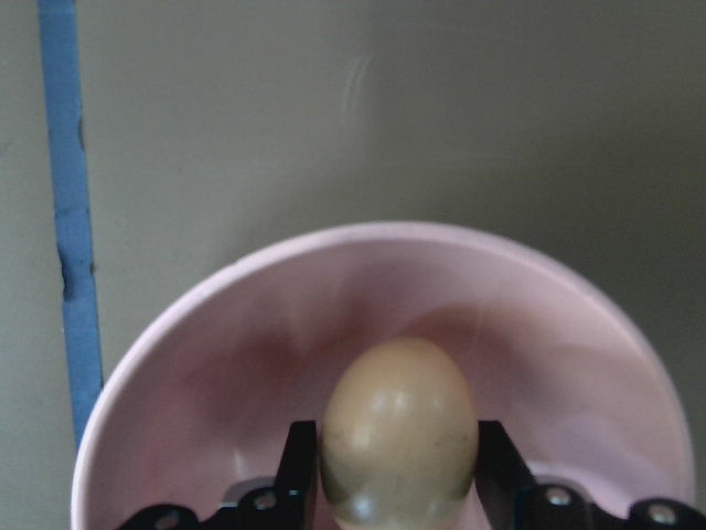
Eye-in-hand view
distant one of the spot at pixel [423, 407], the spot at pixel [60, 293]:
spot at pixel [60, 293]
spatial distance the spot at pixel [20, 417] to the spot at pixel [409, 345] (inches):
5
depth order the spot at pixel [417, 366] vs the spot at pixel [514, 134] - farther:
spot at pixel [514, 134]
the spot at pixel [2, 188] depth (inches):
6
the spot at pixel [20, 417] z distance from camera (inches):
6
